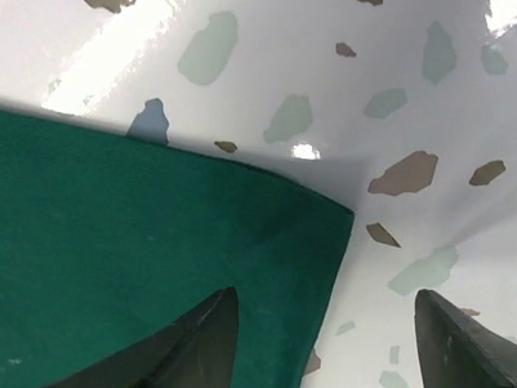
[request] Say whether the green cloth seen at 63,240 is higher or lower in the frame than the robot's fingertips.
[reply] higher
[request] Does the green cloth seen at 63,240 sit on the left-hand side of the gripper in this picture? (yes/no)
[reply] yes
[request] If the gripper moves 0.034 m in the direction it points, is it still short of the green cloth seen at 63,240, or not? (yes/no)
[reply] no
